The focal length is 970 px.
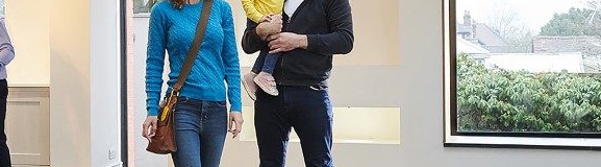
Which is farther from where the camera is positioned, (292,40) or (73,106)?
(73,106)

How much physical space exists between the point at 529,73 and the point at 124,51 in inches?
110

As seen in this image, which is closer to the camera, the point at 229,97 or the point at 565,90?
the point at 229,97

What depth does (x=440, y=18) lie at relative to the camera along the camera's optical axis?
5945mm

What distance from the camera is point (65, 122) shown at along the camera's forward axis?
6.47 meters

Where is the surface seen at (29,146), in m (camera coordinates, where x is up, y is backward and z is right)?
(-0.45, -6.77, -1.93)

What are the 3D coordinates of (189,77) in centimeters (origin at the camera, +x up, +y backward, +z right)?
(2, -331, -38)

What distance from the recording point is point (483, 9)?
639 centimetres

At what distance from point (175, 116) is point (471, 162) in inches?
120

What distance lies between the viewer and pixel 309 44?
3.60 metres

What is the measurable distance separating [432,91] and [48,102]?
2677mm

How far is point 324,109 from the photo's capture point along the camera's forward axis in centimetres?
366

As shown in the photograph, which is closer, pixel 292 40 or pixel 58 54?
pixel 292 40

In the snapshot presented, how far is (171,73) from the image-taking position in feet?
11.1

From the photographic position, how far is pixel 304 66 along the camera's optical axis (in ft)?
11.9

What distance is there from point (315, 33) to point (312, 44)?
0.10 meters

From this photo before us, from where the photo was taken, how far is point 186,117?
331cm

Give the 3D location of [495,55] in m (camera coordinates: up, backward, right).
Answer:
(0.17, -6.38, 1.23)

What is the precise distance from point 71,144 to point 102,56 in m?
0.64

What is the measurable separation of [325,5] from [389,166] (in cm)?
252

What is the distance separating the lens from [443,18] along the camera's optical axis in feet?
19.6
